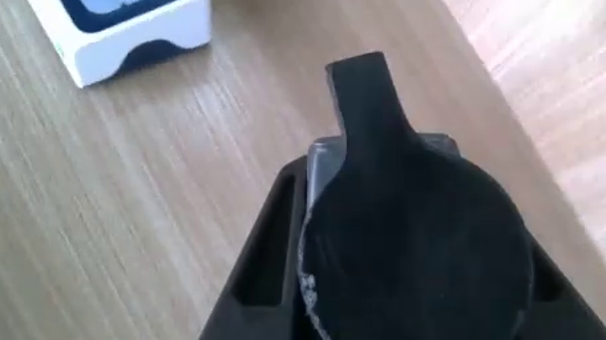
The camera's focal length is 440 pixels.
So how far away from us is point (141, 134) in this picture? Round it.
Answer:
about 13 in
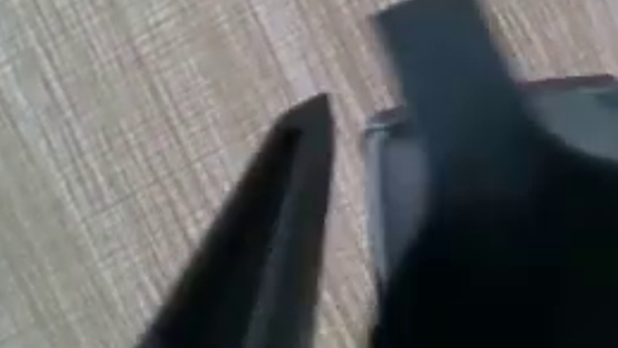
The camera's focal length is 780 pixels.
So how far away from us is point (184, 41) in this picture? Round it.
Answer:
about 8 in
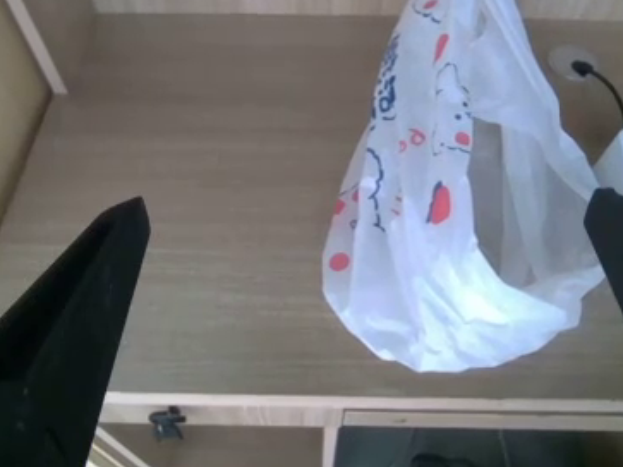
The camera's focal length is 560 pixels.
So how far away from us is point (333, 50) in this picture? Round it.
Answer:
about 26 in
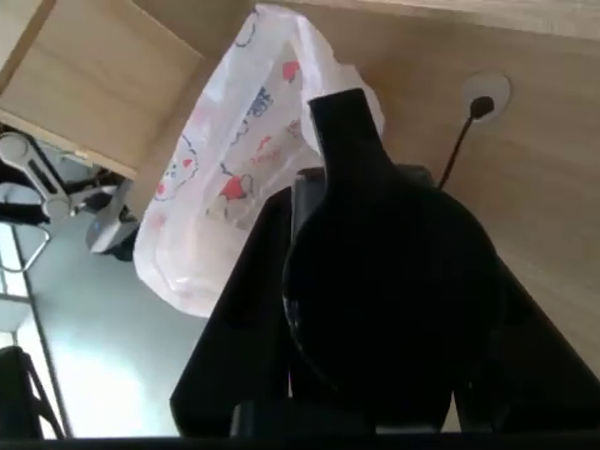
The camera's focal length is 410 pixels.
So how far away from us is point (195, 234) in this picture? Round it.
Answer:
about 20 in
